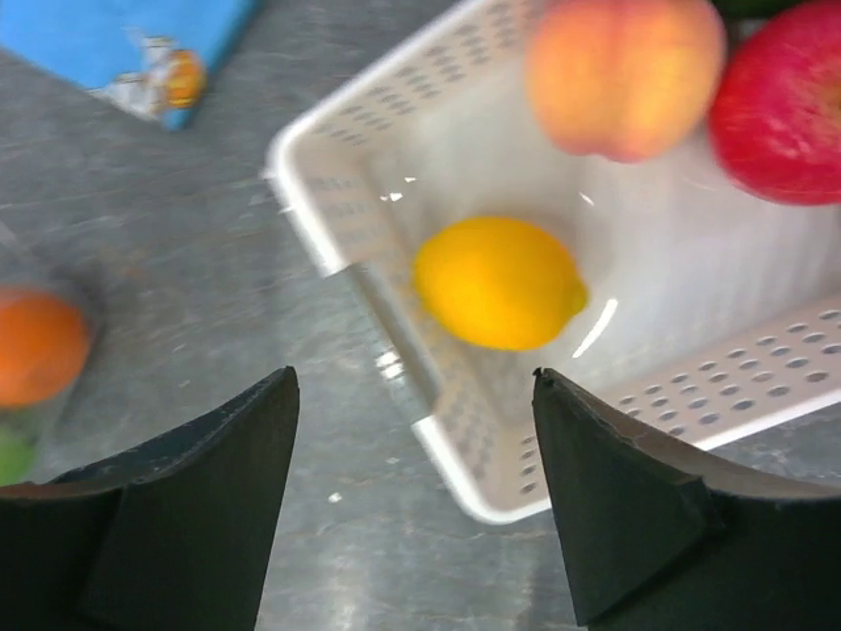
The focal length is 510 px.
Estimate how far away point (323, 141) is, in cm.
24.7
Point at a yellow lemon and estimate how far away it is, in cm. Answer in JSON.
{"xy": [497, 279], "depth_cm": 24.0}
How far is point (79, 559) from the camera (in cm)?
5.6
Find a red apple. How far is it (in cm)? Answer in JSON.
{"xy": [775, 115], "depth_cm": 19.5}
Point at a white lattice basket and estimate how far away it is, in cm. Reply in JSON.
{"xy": [707, 334], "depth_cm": 28.0}
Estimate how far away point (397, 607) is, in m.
0.375
